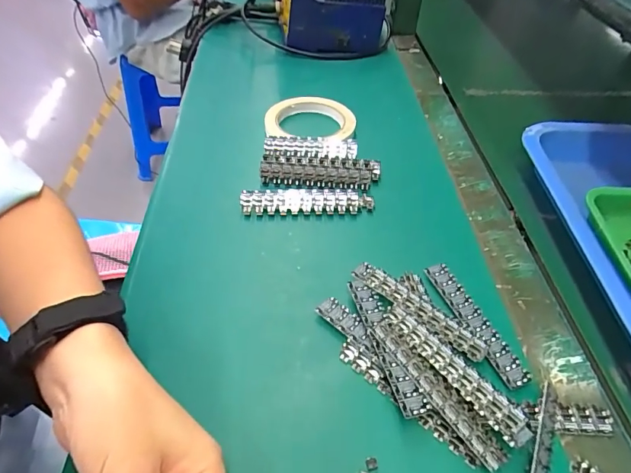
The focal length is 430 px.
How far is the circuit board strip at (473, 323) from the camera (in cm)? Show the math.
Opposite edges: (433, 265), (522, 385)
Physical size ≈ 11.2 cm
Size in the image = sqrt((522 - 433)^2 + (385 - 265)^2) = 149 px
Depth = focal length * physical size / size in the image = 430 * 11.2 / 149 = 32.3 cm
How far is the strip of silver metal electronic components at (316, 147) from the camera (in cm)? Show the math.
Opposite edges: (263, 144), (357, 149)
Physical size ≈ 10.0 cm
Size in the image = sqrt((357 - 263)^2 + (149 - 144)^2) = 94 px
Depth = focal length * physical size / size in the image = 430 * 10.0 / 94 = 45.7 cm
